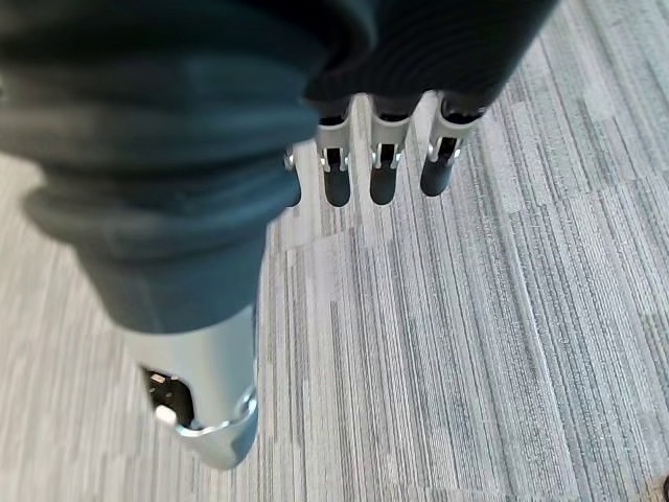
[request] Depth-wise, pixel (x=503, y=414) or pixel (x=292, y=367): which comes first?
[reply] Pixel (x=503, y=414)
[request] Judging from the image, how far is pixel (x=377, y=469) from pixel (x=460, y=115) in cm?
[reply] Roughly 69.0 cm
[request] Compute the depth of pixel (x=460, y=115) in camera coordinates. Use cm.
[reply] Roughly 11.8 cm
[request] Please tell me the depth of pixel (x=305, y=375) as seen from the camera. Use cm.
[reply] Roughly 78.7 cm
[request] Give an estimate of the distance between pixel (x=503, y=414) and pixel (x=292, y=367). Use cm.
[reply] Roughly 45.8 cm
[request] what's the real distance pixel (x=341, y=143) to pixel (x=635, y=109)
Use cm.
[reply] Roughly 72.8 cm
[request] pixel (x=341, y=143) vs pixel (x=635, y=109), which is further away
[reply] Pixel (x=635, y=109)
